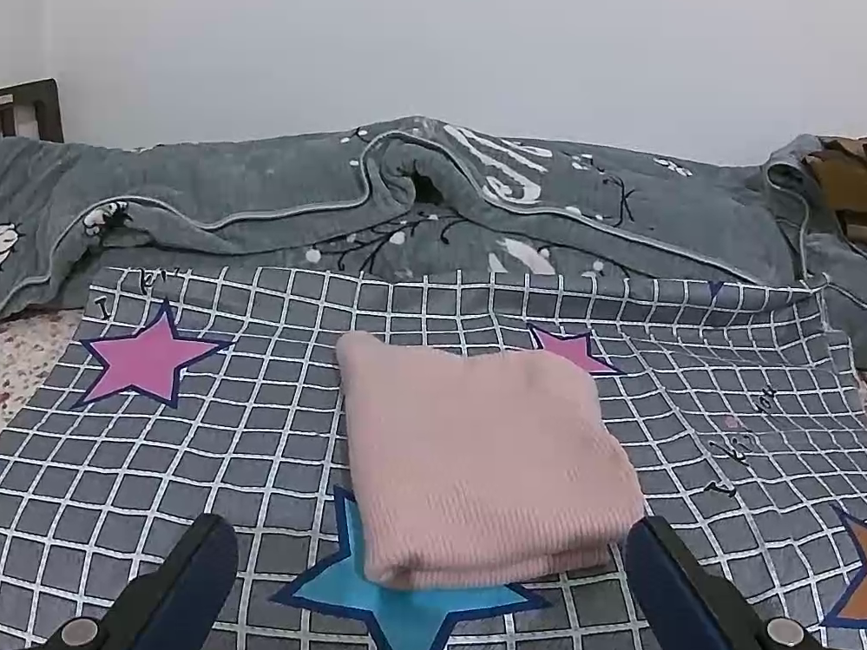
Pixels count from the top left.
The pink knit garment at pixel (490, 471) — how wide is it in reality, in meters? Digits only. 0.194
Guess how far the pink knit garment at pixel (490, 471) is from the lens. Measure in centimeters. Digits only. 35.5
